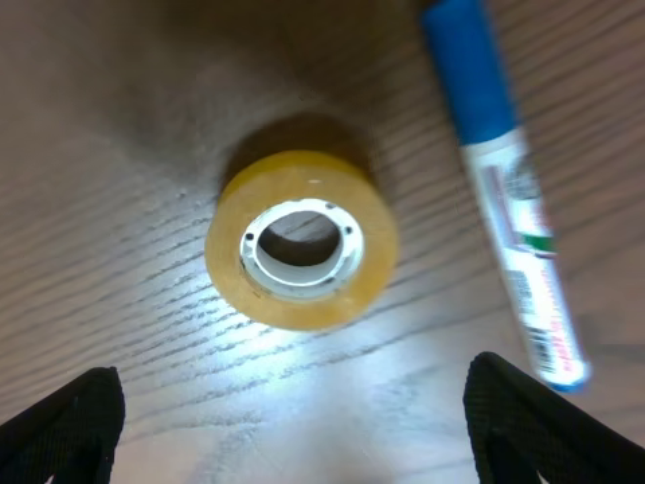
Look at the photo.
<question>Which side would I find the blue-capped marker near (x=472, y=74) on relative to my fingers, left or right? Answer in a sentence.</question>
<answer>Measured against the claw, the blue-capped marker near (x=472, y=74) lies right.</answer>
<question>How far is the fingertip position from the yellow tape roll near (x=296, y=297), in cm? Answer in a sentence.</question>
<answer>The distance separating the yellow tape roll near (x=296, y=297) from the fingertips is 4.7 centimetres.</answer>
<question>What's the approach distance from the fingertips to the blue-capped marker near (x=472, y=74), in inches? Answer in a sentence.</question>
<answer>The gripper's remaining advance to be level with the blue-capped marker near (x=472, y=74) is 2.0 inches.</answer>
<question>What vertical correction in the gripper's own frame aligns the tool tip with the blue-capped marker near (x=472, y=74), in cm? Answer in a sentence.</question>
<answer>The up/down offset of the blue-capped marker near (x=472, y=74) from the tool axis, in the gripper frame, is 6.3 centimetres up.</answer>
